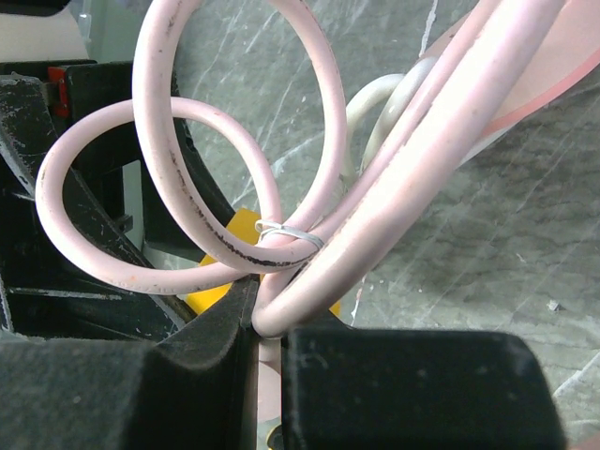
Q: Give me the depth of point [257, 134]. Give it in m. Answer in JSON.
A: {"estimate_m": 0.381}
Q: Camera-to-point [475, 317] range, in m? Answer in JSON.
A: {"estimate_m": 0.242}
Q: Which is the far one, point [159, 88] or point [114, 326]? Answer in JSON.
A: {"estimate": "point [114, 326]"}
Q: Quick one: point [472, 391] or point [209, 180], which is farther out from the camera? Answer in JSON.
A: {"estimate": "point [209, 180]"}
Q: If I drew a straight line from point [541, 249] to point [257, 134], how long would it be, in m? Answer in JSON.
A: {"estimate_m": 0.254}
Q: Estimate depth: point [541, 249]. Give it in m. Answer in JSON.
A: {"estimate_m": 0.222}
